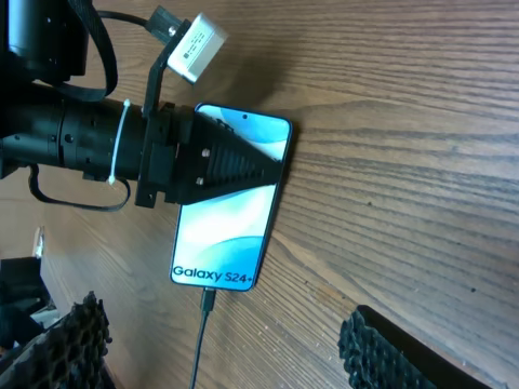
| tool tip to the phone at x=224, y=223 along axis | 19 centimeters |
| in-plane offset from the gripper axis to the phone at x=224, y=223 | 1 centimeter left, 8 centimeters down |
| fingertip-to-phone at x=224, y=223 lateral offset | 1 centimeter to the left |
